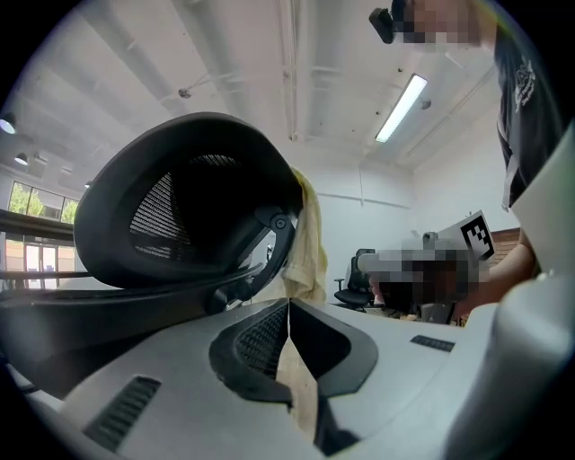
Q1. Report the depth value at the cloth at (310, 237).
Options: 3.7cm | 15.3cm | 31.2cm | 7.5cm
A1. 15.3cm

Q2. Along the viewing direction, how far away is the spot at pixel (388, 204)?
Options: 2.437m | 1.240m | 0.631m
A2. 2.437m

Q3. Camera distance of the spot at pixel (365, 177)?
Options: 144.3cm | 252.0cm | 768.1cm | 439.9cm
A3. 252.0cm

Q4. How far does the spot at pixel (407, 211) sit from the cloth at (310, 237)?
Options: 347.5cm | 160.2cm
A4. 347.5cm

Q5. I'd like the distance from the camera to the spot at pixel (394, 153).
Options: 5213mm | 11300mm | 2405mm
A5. 2405mm

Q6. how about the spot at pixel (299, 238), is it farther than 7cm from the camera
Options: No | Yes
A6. Yes

